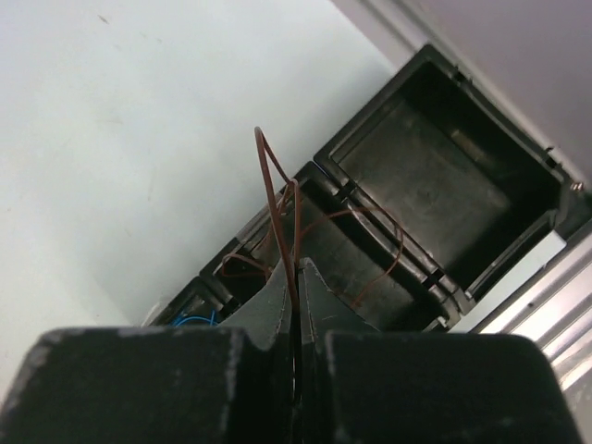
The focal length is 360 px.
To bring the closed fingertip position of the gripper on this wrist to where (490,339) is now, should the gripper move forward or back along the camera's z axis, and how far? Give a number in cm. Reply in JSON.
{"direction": "back", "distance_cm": 11.6}

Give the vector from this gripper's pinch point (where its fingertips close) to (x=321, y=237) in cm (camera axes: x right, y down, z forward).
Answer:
(2.1, -0.5, 19.0)

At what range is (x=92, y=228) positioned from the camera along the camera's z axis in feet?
1.167

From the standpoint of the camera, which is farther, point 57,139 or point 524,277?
point 57,139

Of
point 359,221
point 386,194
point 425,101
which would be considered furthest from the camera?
point 386,194

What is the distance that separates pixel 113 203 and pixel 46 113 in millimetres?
115

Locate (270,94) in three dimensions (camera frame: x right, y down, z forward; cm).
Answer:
(-2.8, -12.4, 34.4)

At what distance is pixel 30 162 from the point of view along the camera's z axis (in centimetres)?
36.0

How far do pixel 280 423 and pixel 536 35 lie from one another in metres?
0.360

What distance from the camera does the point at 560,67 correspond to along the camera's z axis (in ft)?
0.991

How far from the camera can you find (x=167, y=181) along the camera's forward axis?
0.351m

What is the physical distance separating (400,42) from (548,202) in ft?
0.680

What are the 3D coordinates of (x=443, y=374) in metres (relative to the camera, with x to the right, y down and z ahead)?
(0.013, 0.013, 0.031)

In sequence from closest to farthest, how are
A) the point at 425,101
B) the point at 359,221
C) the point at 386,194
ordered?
the point at 359,221, the point at 425,101, the point at 386,194

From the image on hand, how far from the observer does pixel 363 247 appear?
336 mm

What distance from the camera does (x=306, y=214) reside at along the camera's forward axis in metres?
0.339

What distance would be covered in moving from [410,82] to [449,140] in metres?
0.083

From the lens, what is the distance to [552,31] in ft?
0.932

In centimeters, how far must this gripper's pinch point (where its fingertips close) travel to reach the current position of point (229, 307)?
13.4

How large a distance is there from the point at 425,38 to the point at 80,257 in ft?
1.360

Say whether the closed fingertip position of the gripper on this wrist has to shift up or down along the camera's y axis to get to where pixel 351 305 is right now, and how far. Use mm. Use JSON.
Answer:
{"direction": "down", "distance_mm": 59}

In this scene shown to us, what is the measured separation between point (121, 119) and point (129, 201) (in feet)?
0.265

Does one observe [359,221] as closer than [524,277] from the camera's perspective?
Yes

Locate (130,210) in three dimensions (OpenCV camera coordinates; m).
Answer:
(-0.166, -0.014, 0.353)

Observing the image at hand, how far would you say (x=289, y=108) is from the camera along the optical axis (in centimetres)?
34.3

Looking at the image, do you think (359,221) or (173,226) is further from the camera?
(173,226)

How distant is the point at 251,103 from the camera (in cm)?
34.6
